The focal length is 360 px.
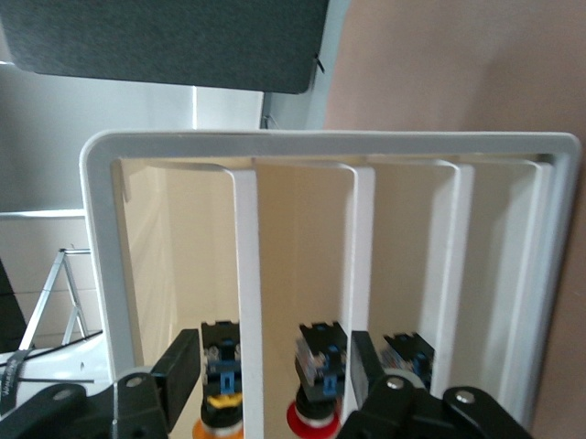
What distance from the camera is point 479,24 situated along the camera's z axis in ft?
1.038

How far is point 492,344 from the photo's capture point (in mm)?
279

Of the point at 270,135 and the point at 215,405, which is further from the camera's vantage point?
the point at 215,405

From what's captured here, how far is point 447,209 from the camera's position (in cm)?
22.8

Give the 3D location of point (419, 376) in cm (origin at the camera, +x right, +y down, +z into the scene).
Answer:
(8.6, 10.7, 24.6)

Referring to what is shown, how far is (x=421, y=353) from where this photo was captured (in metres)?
0.250

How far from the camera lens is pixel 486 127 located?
0.312 metres

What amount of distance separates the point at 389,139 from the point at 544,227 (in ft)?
0.463

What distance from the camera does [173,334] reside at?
343 mm

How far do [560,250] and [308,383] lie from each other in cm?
19.8

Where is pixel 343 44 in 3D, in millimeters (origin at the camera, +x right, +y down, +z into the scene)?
(77, -290, 570)

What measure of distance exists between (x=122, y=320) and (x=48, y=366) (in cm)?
55.2

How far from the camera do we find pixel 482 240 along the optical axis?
0.277 metres

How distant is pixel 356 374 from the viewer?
138mm

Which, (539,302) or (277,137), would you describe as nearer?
(277,137)

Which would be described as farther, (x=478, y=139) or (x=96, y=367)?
(x=96, y=367)

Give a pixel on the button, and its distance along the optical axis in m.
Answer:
(215,417), 0.232 m

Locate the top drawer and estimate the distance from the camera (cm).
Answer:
(248, 273), 18.7 cm

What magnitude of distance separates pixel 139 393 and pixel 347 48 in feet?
1.889
